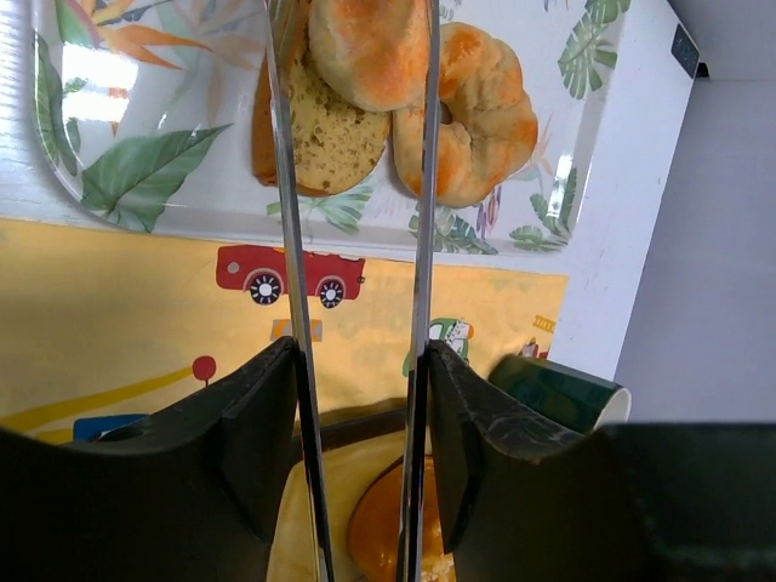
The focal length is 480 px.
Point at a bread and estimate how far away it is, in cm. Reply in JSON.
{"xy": [367, 43], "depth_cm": 20.0}
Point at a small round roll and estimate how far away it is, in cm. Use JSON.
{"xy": [489, 142], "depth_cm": 29.9}
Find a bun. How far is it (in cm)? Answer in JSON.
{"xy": [372, 528], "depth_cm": 35.5}
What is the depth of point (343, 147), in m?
0.248
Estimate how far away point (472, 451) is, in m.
0.076
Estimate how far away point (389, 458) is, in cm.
37.9
